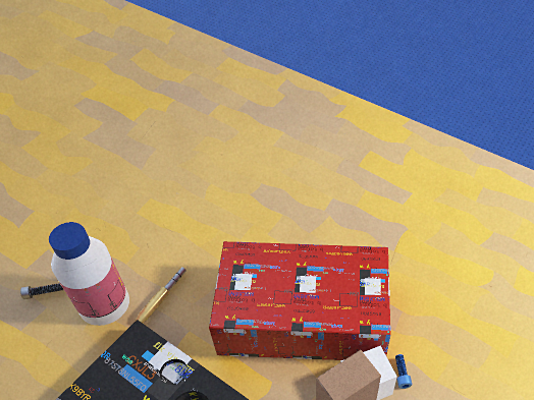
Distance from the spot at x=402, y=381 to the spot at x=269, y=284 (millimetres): 146
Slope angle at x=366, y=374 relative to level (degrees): 0
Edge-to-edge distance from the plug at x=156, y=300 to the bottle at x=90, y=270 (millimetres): 16
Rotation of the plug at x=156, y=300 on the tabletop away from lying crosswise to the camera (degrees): 57
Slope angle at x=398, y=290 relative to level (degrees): 0
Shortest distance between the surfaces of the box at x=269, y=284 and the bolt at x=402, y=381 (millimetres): 9
